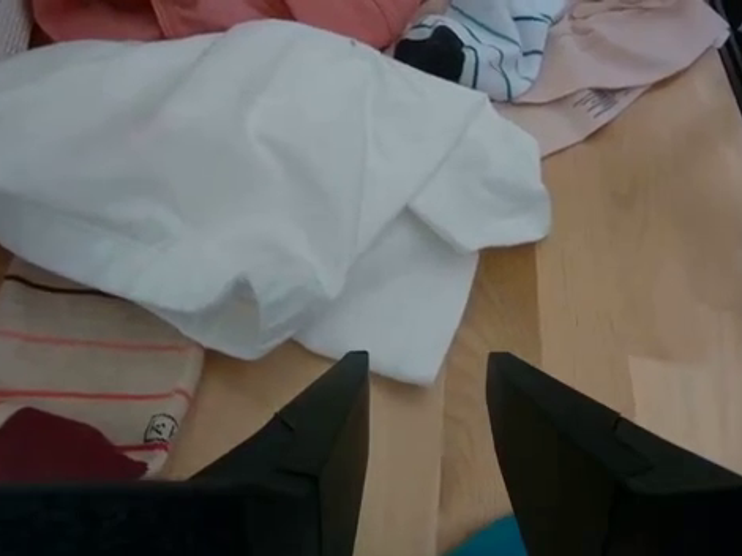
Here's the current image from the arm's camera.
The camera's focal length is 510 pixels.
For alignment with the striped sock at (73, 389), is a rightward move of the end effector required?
No
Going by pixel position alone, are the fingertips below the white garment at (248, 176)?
Yes.
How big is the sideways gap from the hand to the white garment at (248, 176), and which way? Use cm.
The side offset from the fingertips to the white garment at (248, 176) works out to 6 centimeters left.
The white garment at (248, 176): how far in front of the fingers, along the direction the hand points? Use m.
The forward distance from the fingertips along the gripper's pointing direction to the white garment at (248, 176) is 0.08 meters.
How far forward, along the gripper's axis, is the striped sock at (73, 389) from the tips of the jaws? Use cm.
The striped sock at (73, 389) lies ahead of the gripper tips, along the gripper axis, by 5 centimeters.
